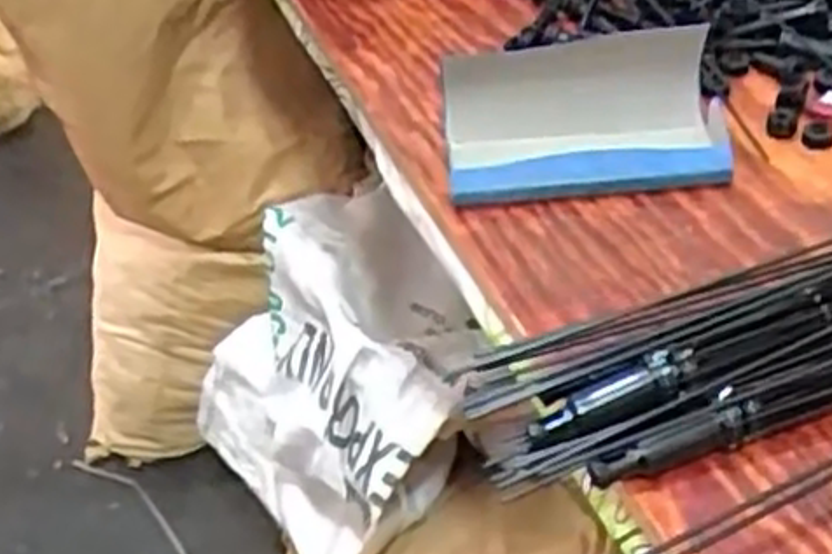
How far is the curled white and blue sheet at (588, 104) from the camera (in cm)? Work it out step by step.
Opposite edges: (443, 133), (721, 106)
Actual size ≈ 16.3 cm
Size in the image = √((721 - 443)² + (133 - 106)²) = 279 px
Focal length ≈ 1120 px
Depth = focal length · actual size / size in the image = 1120 · 16.3 / 279 = 65.4 cm
